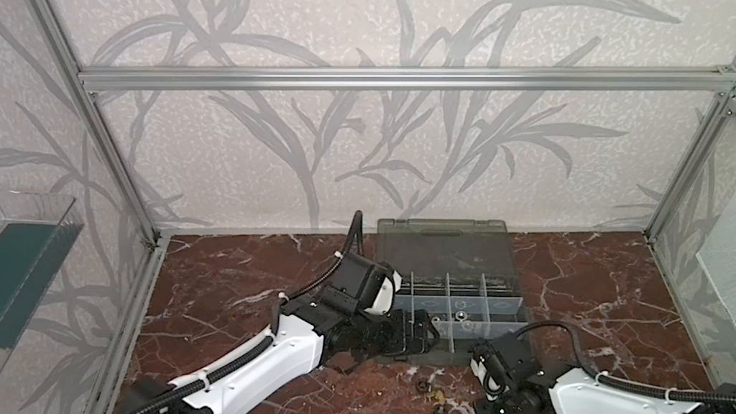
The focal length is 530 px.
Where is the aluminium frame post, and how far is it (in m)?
(687, 168), 1.114 m
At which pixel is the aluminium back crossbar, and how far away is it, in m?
(686, 79), 0.969 m
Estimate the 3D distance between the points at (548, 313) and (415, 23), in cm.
61.9
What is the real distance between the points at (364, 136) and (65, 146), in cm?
56.0
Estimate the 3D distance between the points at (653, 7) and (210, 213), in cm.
97.6
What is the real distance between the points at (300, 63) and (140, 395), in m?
0.701
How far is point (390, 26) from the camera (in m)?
0.920
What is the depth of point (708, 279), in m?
0.899
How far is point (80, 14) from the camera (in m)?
0.890
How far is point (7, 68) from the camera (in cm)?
81.5
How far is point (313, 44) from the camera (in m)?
0.945
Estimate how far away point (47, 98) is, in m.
0.909
